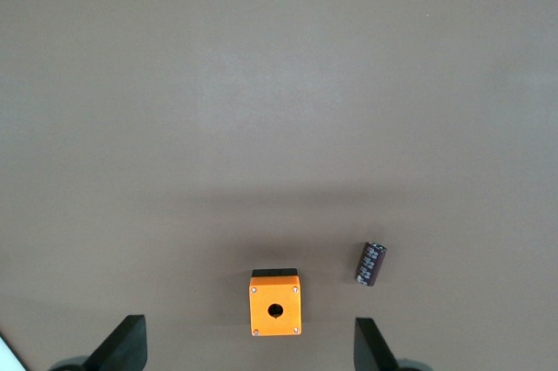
Judged from the camera's view, is the sentence 'the black ribbed block at (370, 263) is not on the gripper's left' false or true?
True
Would a small pan to the left move the black ribbed block at (370, 263) closer to the edge of the picture?
Yes
